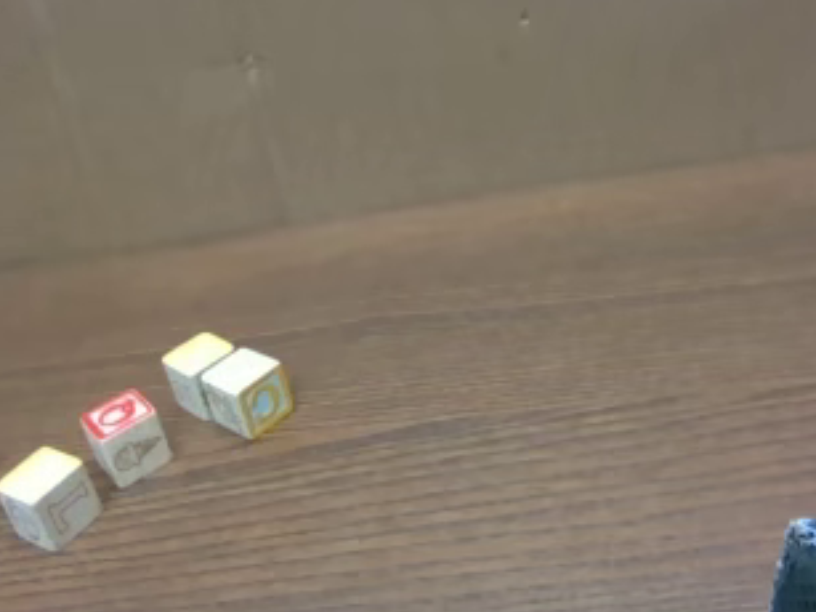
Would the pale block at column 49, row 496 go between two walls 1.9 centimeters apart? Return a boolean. false
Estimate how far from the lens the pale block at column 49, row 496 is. Depth: 14.9 inches.
